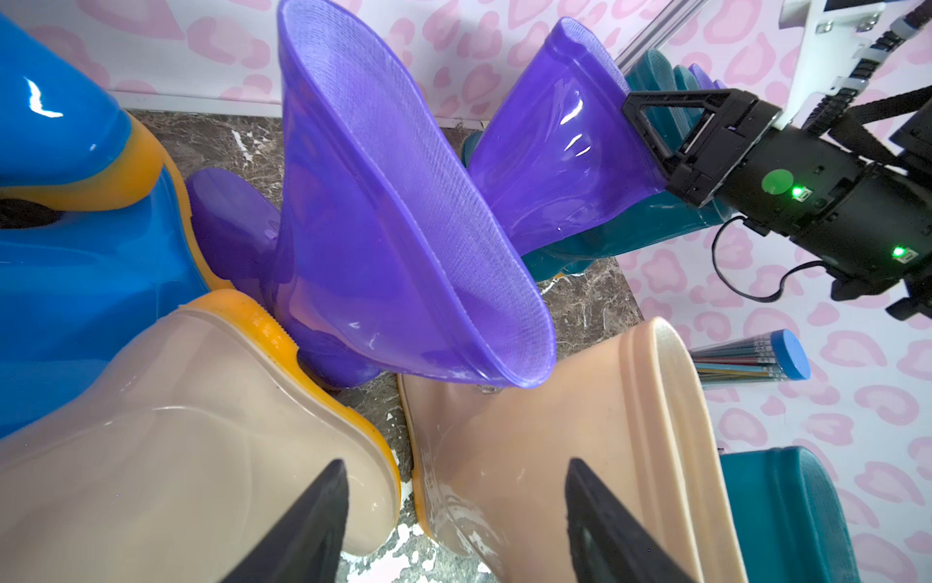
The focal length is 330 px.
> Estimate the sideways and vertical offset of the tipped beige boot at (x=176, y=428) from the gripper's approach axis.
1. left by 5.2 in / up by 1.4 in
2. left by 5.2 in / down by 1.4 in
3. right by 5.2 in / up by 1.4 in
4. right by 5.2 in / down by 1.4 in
2.
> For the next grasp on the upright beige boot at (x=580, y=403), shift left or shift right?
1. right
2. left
1.
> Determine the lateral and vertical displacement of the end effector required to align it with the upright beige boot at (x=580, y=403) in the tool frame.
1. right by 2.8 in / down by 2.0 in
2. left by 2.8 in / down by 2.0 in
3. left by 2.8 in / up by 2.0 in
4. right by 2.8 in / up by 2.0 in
1.
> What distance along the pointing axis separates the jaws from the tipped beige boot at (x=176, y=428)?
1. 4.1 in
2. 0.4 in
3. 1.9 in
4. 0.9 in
3.
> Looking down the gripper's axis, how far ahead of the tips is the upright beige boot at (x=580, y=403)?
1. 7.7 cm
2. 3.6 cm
1.
